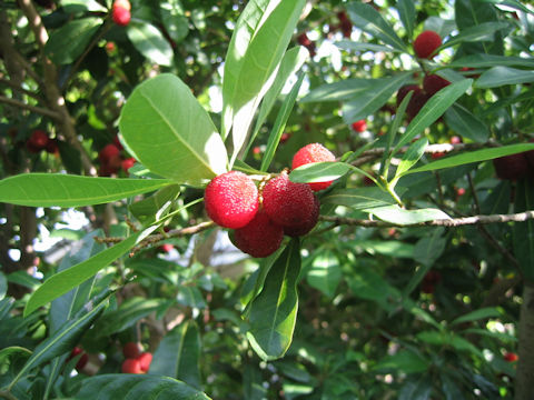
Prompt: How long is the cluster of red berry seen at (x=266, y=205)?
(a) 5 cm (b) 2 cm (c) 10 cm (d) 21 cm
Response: a

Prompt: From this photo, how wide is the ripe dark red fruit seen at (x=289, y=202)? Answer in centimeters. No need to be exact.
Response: 2 cm.

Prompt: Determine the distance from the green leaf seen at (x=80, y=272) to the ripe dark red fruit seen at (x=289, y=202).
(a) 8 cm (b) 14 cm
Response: a

